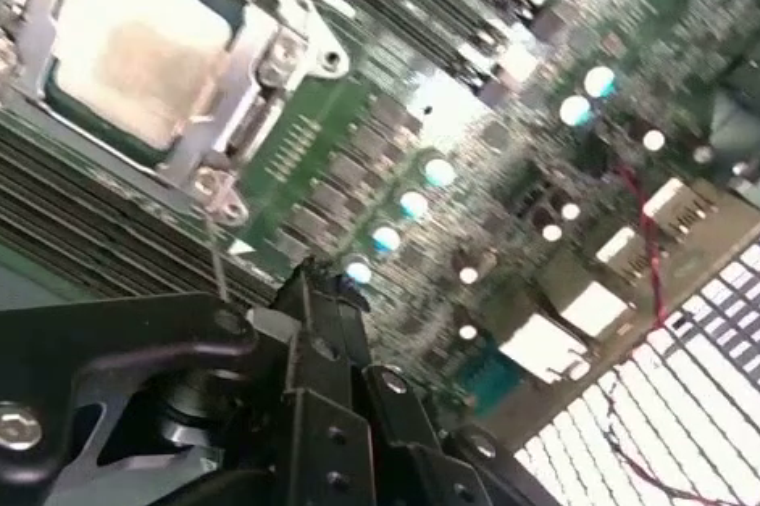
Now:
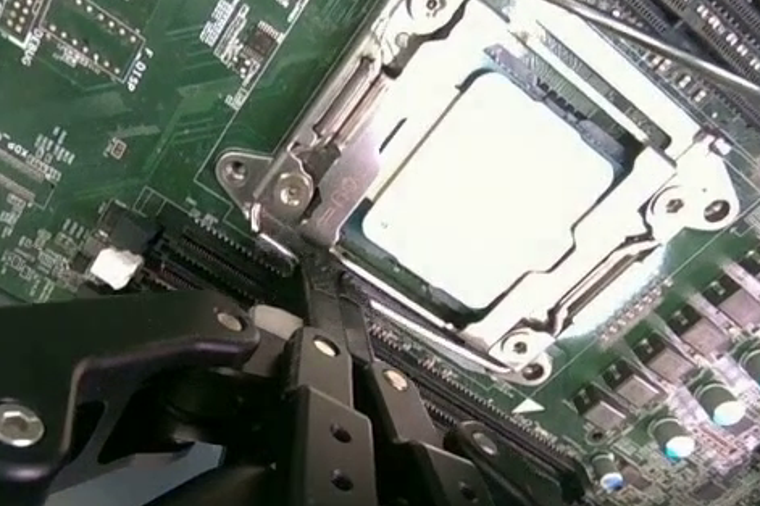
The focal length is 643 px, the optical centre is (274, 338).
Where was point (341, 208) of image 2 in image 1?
[38, 67]
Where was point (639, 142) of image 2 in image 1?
[244, 0]
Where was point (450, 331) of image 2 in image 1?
[152, 175]
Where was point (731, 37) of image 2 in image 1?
out of view
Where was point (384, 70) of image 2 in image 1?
out of view
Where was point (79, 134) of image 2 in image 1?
out of view
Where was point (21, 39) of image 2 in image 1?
out of view
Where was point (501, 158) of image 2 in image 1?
[142, 18]
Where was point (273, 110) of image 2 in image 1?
out of view
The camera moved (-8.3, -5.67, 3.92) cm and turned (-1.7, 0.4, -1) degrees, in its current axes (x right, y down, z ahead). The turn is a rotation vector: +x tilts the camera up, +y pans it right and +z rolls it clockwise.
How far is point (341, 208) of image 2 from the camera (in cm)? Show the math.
Same point in image 1: (38, 67)
Lens distortion: small
Corrected for the turn = (38, 67) rotated by (1.7, -0.4, 1) degrees = (35, 39)
Shift in x = 35 − 341 = -306 px
Pixels from centre = 35 − 274 = -239 px
Depth = (focal length × move right − pixels from centre × move ahead) ÷ shift = (643 × (-8.3) − (-239) × 3.92) ÷ (-306) = (-5336.9 − (-936.88)) ÷ (-306) = -4400.02 ÷ (-306) = 14.4 cm
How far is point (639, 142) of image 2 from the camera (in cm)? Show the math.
Same point in image 1: (244, 0)
Lens distortion: small
Corrected for the turn = (244, 0) rotated by (1.7, -0.4, 1) degrees = (245, -25)
Shift in x = 245 − 639 = -394 px
Pixels from centre = 245 − 274 = -29 px
Depth = (focal length × move right − pixels from centre × move ahead) ÷ shift = (643 × (-8.3) − (-29) × 3.92) ÷ (-394) = (-5336.9 − (-113.68)) ÷ (-394) = -5223.22 ÷ (-394) = 13.3 cm
